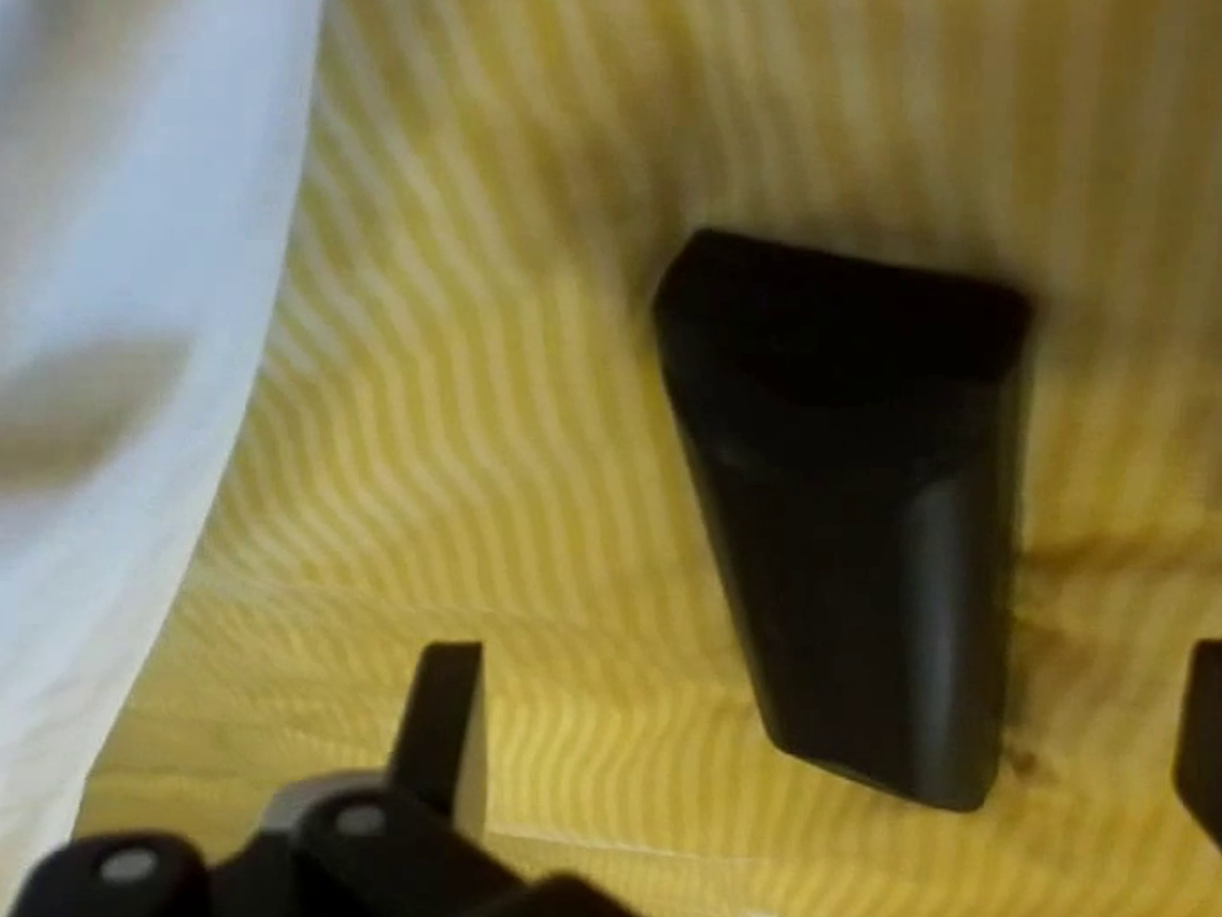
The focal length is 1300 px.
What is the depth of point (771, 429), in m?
0.189
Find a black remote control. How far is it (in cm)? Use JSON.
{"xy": [862, 539], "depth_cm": 20.5}
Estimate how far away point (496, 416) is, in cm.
23.6
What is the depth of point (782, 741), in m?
0.295
